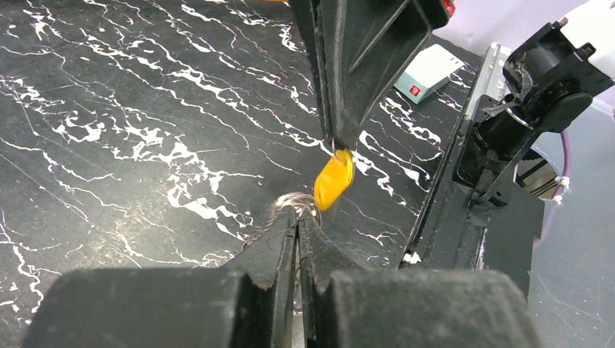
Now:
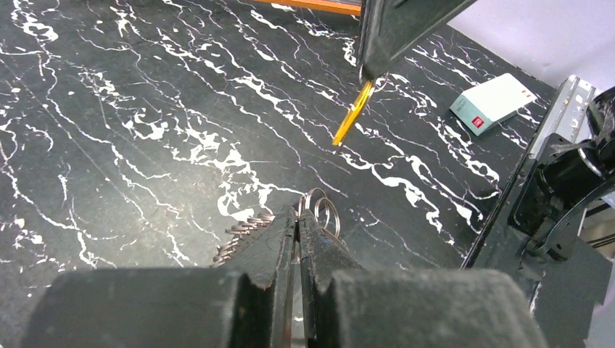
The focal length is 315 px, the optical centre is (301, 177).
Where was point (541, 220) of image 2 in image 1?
[480, 172]
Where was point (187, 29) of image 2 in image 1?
[114, 28]
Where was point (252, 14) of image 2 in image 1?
[182, 9]
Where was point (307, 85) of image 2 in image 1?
[248, 72]
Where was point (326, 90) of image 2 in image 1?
[267, 75]
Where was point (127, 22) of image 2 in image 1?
[45, 25]
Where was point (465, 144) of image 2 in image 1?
[406, 113]
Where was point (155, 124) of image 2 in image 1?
[90, 125]
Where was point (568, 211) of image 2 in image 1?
[506, 163]
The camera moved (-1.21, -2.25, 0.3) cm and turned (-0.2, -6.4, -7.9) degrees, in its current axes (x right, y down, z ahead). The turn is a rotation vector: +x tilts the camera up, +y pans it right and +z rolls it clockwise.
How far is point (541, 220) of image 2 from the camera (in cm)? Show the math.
Same point in image 1: (480, 172)
Lens distortion: small
With the camera's turn undone = (480, 172) rotated by (0.2, 6.4, 7.9) degrees = (529, 200)
Parallax in y = 200 − 220 = -20 px
Pixels from centre = 200 − 177 = 23 px
Depth = (focal length × move down − pixels from centre × move ahead) / parallax = (315 × (-2.25) − 23 × 0.3) / (-20) = (-708.75 − 6.9) / (-20) = -715.65 / (-20) = 35.8 cm
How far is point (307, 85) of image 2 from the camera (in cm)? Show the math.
Same point in image 1: (248, 72)
Lens distortion: small
With the camera's turn undone = (248, 72) rotated by (0.2, 6.4, 7.9) degrees = (298, 68)
Parallax in y = 68 − 85 = -17 px
Pixels from centre = 68 − 177 = -109 px
Depth = (focal length × move down − pixels from centre × move ahead) / parallax = (315 × (-2.25) − (-109) × 0.3) / (-17) = (-708.75 − (-32.7)) / (-17) = -676.05 / (-17) = 39.8 cm
